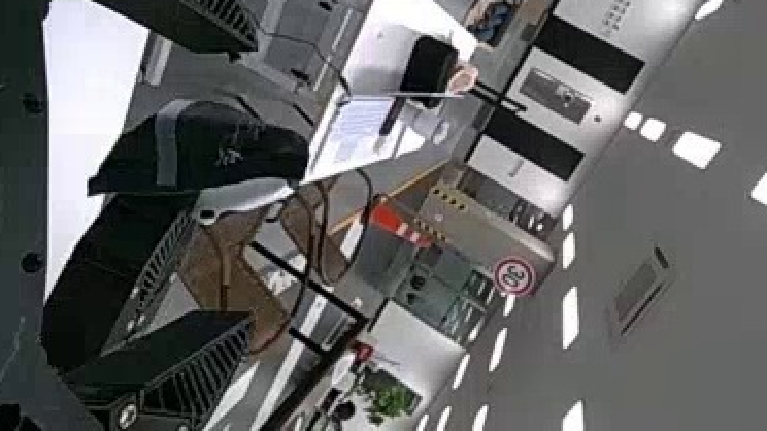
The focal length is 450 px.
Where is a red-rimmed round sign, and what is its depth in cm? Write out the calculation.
Pixel: (514, 271)
Edge pixels: (499, 262), (529, 292)
Size in the image = sqrt((529 - 499)^2 + (292 - 262)^2) = 42 px
Actual size: about 45.3 cm
Depth = focal length * actual size / size in the image = 450 * 45.3 / 42 = 485.4 cm
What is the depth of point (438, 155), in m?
7.82
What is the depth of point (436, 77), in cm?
141.8
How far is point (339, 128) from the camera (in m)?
1.20
